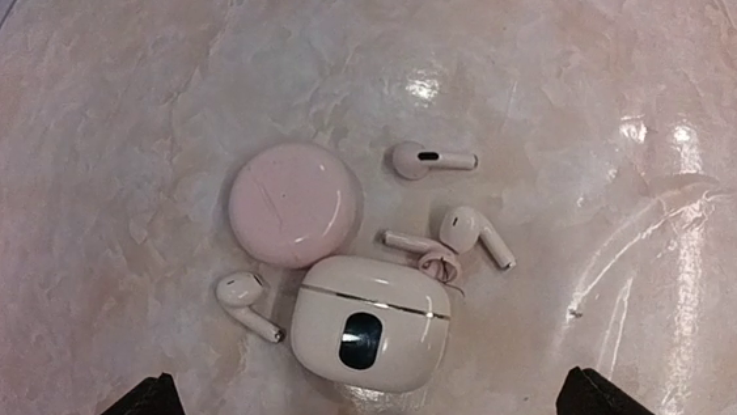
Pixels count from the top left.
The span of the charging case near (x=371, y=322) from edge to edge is 5.2 centimeters.
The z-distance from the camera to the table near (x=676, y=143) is 17.2 centimeters.
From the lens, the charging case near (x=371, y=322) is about 14.5 centimeters away.
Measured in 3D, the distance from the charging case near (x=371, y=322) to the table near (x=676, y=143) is 15.1 centimeters.
